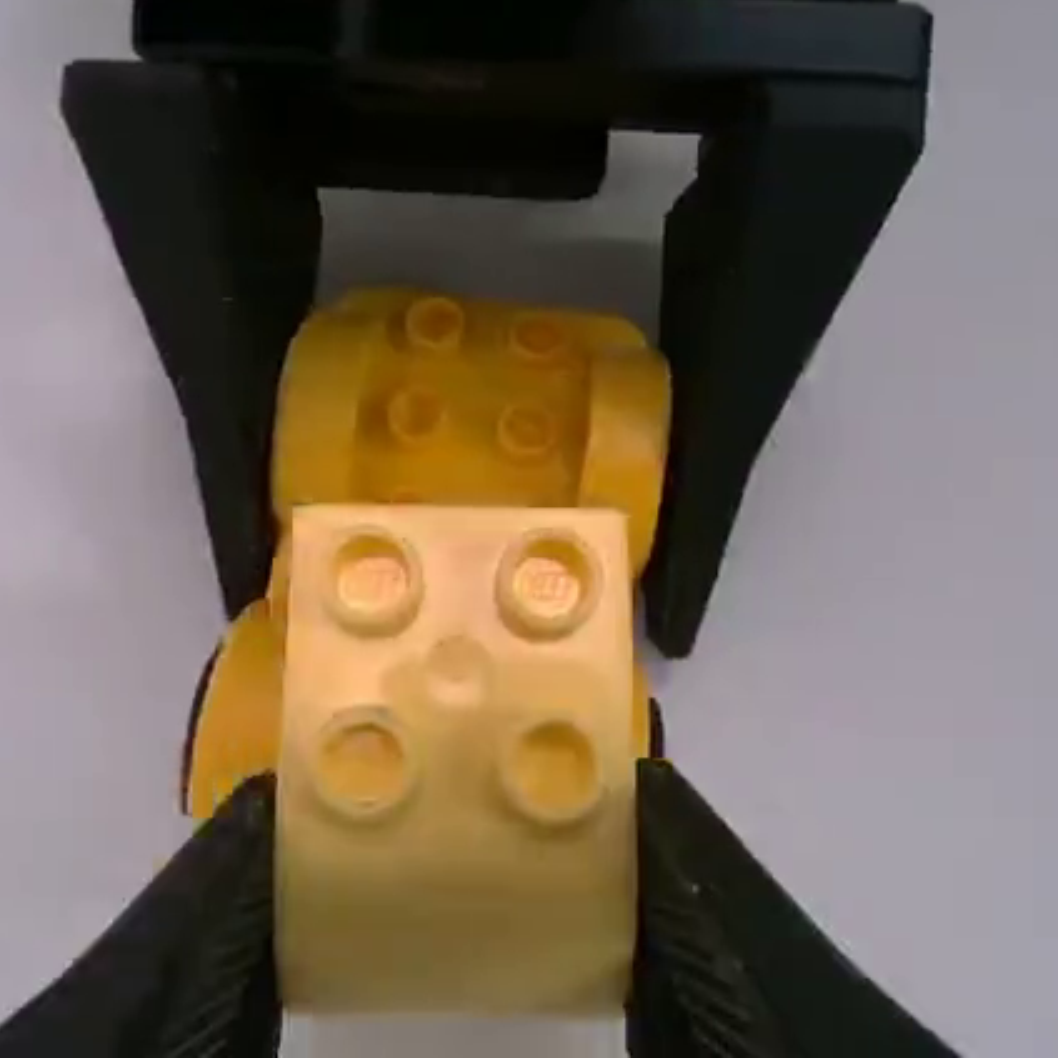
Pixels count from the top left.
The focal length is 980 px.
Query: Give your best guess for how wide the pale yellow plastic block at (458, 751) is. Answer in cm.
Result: 3.1
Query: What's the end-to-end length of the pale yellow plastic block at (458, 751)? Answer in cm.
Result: 4.4
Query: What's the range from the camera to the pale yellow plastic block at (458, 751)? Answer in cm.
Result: 8.6
